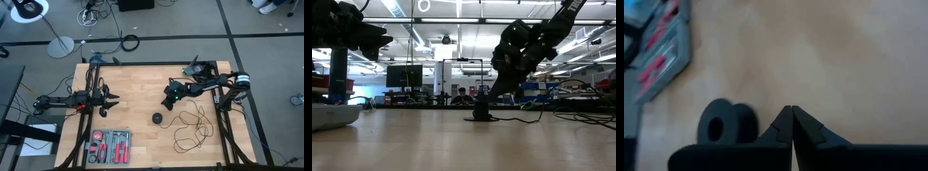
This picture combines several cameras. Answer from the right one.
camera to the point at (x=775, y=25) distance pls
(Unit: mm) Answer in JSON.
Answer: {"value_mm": 207}
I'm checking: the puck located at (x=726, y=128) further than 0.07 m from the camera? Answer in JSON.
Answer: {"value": true}
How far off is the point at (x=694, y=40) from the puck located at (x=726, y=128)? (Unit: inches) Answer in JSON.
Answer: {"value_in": 9.7}
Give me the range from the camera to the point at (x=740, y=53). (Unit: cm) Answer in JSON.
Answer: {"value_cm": 22.9}
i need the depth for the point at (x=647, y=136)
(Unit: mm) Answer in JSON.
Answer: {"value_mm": 325}
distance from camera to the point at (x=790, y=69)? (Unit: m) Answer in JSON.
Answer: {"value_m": 0.176}
